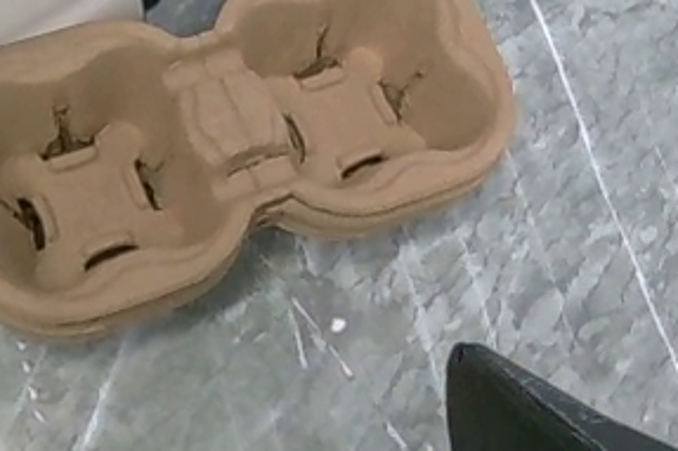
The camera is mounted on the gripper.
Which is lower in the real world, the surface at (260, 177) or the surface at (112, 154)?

The surface at (112, 154).

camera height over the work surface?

36.6 centimeters.

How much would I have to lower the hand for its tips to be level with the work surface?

21.9 centimeters.

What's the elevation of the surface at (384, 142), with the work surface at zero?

3.0 centimeters.

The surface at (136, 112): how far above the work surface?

3.9 centimeters.

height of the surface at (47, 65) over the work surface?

6.8 centimeters.

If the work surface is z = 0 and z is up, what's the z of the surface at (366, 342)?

0.0 centimeters.

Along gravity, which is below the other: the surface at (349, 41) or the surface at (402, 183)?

The surface at (349, 41).

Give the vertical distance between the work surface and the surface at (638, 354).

0.0 centimeters.

